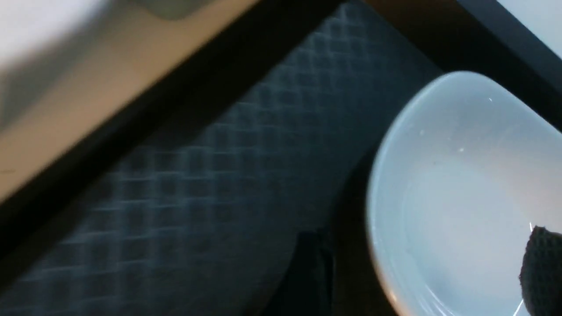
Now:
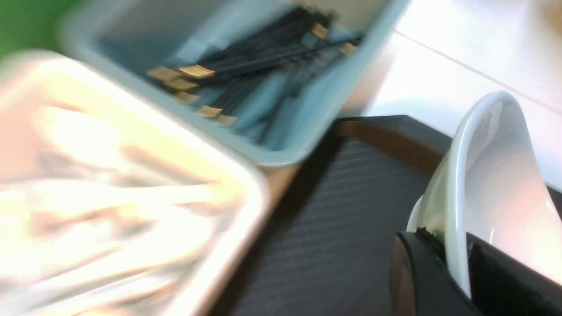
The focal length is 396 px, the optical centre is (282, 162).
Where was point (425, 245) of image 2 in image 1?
on the gripper
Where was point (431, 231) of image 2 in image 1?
on the gripper
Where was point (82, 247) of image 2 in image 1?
out of view
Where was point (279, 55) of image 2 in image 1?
out of view
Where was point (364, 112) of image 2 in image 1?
out of view
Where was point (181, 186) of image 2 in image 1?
out of view
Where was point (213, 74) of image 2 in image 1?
out of view
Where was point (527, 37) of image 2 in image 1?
out of view
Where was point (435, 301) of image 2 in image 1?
on the gripper
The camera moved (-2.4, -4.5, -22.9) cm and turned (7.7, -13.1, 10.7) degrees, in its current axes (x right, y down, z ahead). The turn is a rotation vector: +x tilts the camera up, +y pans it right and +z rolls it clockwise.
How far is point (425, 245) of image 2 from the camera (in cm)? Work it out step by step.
In image 1: it moves with the camera, so can't triangulate
Estimated depth: about 10.5 cm
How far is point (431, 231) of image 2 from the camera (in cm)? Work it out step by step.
In image 1: it moves with the camera, so can't triangulate
Estimated depth: about 11.4 cm
